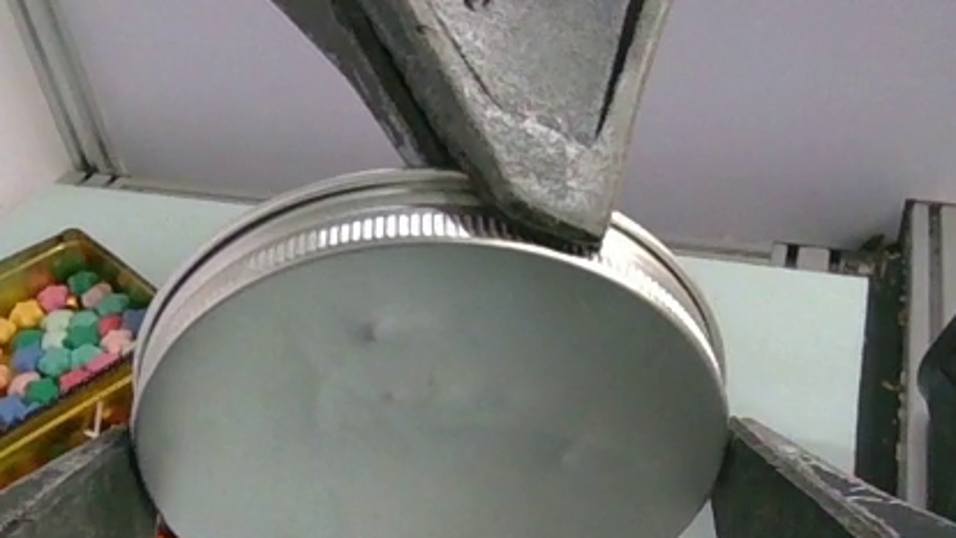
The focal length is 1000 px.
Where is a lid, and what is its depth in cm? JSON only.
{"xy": [430, 428], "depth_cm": 13.1}
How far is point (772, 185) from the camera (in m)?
0.752
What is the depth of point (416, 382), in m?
0.126
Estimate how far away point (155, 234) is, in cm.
82.5
